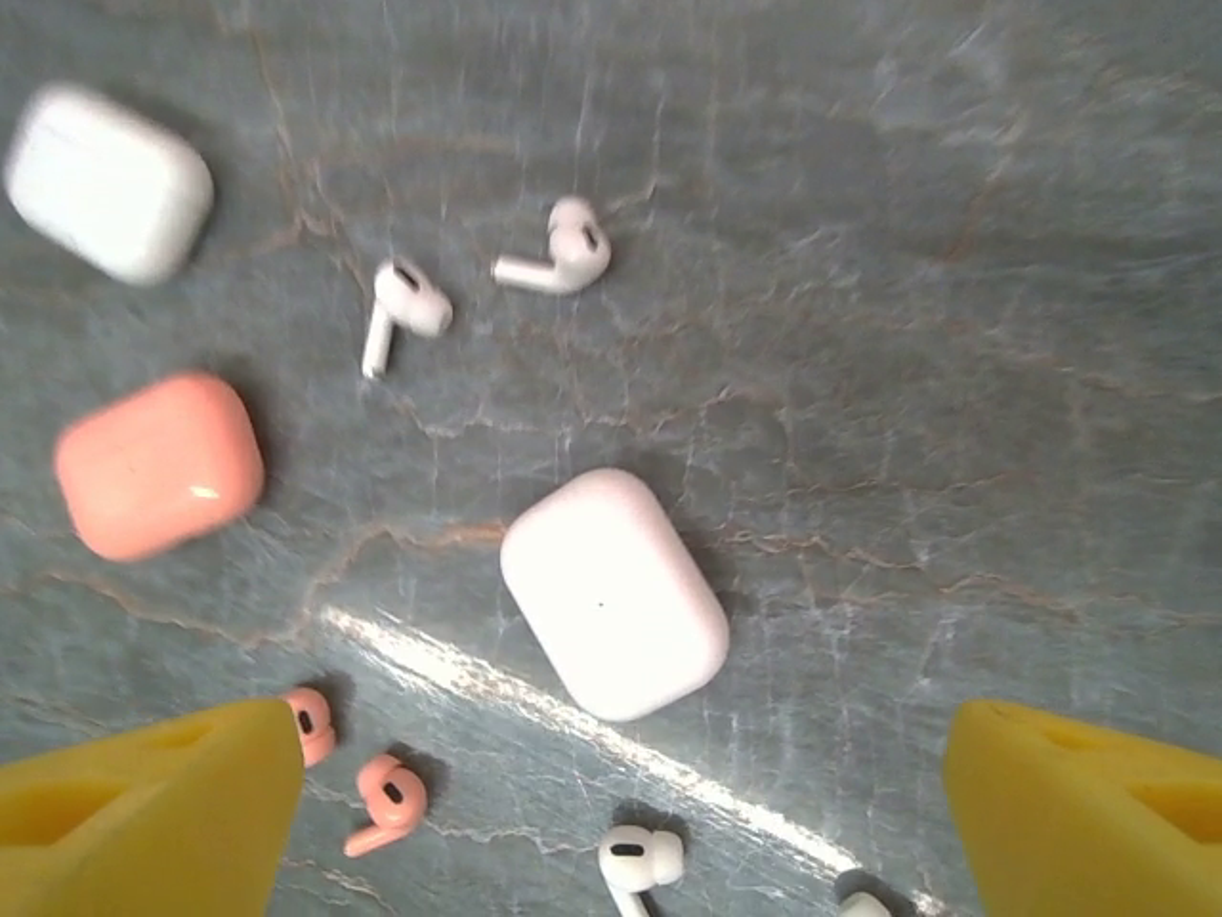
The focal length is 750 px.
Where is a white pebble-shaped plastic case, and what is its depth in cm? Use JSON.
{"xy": [613, 593], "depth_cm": 17.9}
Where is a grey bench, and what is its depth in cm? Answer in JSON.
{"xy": [955, 287], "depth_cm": 18.4}
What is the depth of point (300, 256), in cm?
22.0
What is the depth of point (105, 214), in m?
0.213
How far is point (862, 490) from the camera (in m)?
0.188
